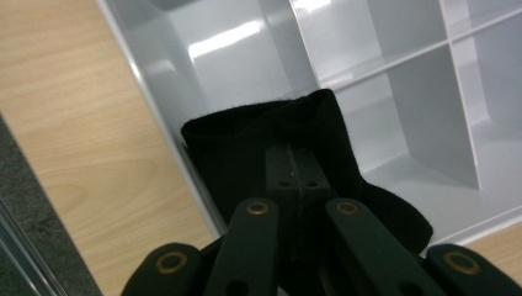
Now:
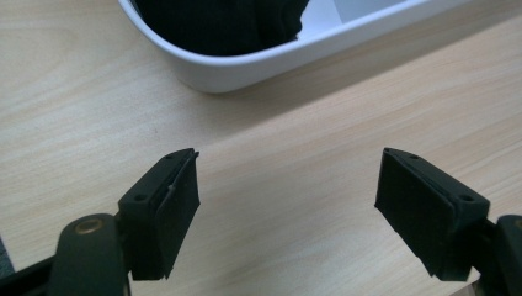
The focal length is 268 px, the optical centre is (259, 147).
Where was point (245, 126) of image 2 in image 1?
hidden
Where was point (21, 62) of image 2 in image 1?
[115, 189]
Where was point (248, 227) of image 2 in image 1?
out of view
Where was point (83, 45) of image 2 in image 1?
[162, 171]
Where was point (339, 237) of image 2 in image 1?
out of view
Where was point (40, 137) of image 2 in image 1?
[134, 246]
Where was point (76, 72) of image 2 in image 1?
[159, 194]
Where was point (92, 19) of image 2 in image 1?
[169, 148]
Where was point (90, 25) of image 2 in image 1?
[167, 154]
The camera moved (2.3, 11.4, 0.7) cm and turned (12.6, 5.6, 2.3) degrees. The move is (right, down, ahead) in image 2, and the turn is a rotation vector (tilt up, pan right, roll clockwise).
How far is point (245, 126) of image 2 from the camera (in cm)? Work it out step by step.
In image 1: hidden, so can't triangulate
Estimated depth ≈ 17.1 cm
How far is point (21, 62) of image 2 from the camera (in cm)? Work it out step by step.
In image 1: (115, 189)
Lens distortion: small
Corrected for the turn = (115, 189) rotated by (-12.6, -5.6, -2.3) degrees = (71, 265)
Disparity in y = 265 - 62 = 203 px
Pixels from centre = 265 - 147 = 118 px
Depth = (focal length * move down - pixels from centre * move ahead) / disparity = (268 * 11.4 - 118 * 0.7) / 203 = (3055.2 - 82.6) / 203 = 2972.6 / 203 = 14.6 cm
